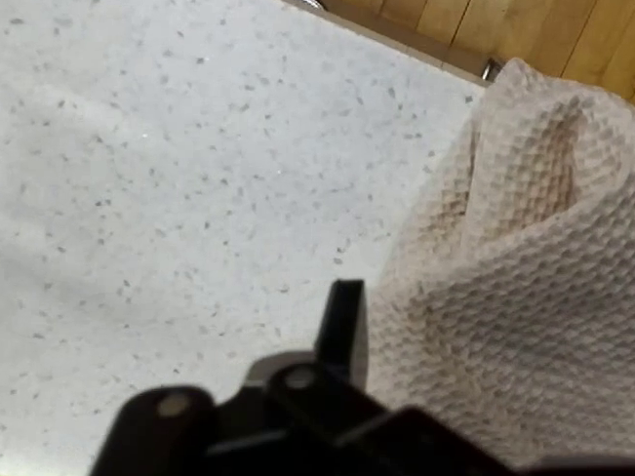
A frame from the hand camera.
Depth ordering question: point [338, 234] in front of point [458, 38] relative to the camera?
Yes
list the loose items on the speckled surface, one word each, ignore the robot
towel
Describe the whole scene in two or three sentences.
A beige, waffle-textured towel lies bunched up on the right side of a white surface with grey speckles. Wood planks show in the top right corner, past the surface's edge, where a couple of shiny metal bits stick out. A blurry black gripper comes in from the bottom.
Tell me the distance from the viewpoint to the speckled white countertop at [184, 173]. [cm] Number only.
26
Between the speckled white countertop at [184, 173] and the towel at [555, 339], what's the distance (cm)? Number only.
14
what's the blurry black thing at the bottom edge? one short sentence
It's the gripper the camera is mounted with.
What distance separates the towel at [555, 339] from the camera (cm)? Number only.
23
